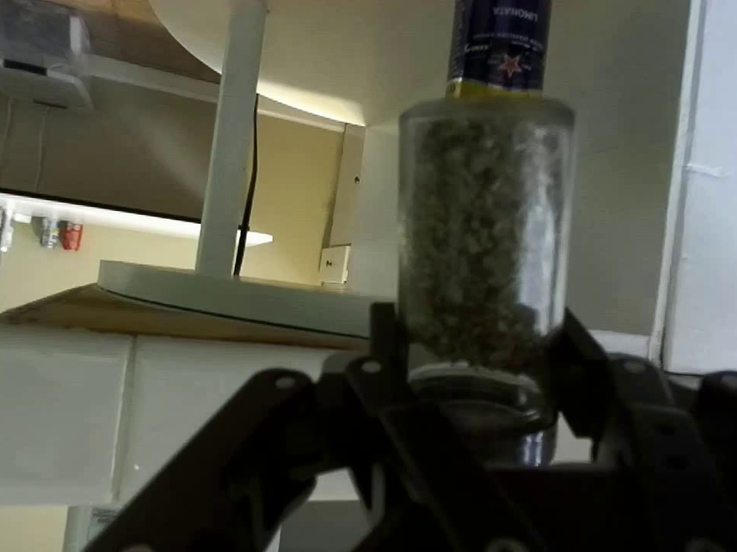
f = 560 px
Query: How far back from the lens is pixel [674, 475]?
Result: about 8.5 cm
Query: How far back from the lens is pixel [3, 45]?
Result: about 191.3 cm
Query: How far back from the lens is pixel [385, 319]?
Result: about 15.2 cm
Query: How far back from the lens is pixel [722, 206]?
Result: about 32.3 cm
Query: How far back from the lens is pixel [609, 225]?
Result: about 33.8 cm
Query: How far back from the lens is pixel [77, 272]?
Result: about 235.1 cm
